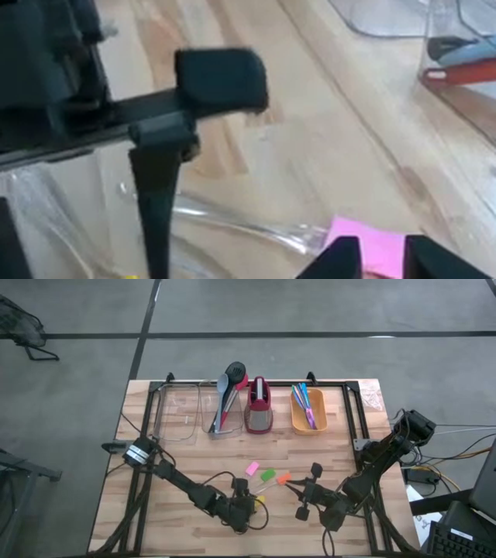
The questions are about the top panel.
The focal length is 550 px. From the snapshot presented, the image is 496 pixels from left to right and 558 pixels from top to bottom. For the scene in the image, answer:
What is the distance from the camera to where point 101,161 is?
36.1cm

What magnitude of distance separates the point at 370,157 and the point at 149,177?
184 millimetres

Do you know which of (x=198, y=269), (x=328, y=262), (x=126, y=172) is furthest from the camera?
(x=126, y=172)

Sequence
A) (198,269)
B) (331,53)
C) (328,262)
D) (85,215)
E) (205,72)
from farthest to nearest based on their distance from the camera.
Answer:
(331,53)
(85,215)
(198,269)
(205,72)
(328,262)

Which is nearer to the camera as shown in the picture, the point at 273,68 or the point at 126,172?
the point at 126,172

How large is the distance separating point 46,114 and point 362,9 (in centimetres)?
41.0

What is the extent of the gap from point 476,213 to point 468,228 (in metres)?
0.017

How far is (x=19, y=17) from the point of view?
19.0 centimetres

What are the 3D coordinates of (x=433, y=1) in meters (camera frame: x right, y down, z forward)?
(0.150, -0.113, 0.437)

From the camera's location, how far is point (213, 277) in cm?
29.3

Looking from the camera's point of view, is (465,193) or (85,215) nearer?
(85,215)

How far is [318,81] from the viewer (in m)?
0.457

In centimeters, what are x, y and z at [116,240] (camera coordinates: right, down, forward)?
(-6.8, 5.5, 31.0)

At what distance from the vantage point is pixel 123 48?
471 millimetres

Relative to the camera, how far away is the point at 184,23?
0.518m

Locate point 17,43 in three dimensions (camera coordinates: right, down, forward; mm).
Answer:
(-71, -30, 191)

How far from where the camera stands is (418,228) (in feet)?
1.081

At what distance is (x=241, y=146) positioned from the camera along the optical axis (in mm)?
382

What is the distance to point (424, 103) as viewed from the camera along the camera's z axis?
0.443 metres

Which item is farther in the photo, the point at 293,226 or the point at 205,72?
the point at 293,226

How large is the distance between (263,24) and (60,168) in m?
0.251

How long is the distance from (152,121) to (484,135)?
0.281 metres

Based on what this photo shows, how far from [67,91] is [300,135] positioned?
0.220 metres
